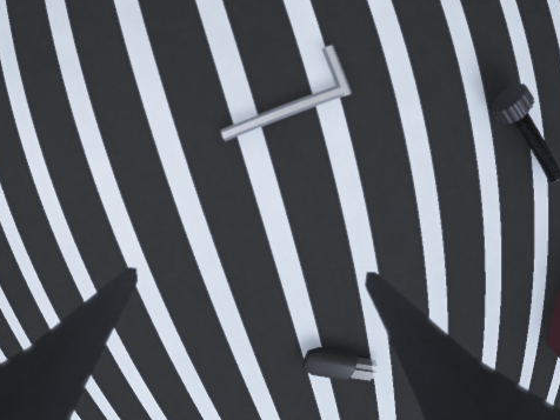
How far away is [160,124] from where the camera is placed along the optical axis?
166 mm

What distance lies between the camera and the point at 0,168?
0.169 meters

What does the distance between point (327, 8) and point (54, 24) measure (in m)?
0.144

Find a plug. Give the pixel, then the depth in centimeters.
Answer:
(338, 365), 19.3 centimeters

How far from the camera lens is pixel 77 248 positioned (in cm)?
18.3

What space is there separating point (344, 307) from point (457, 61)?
147 millimetres

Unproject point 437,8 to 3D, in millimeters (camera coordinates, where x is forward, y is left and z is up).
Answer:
(152, -82, 102)

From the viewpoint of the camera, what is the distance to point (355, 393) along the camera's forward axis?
0.215 metres

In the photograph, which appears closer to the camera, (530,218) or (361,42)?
(361,42)

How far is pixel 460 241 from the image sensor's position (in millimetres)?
187

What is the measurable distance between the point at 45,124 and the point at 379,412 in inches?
11.14

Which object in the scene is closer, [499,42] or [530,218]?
[499,42]

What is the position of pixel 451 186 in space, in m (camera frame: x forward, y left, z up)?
(0.178, -0.092, 0.012)

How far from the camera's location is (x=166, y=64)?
0.519 ft

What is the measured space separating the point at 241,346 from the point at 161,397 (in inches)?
2.99

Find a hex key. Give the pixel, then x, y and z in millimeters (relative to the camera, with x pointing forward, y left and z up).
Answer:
(297, 104), at (161, -8, 49)

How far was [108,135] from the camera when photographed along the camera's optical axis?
0.167 metres

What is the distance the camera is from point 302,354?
204 mm

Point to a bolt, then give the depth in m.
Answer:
(514, 110), 0.146 m
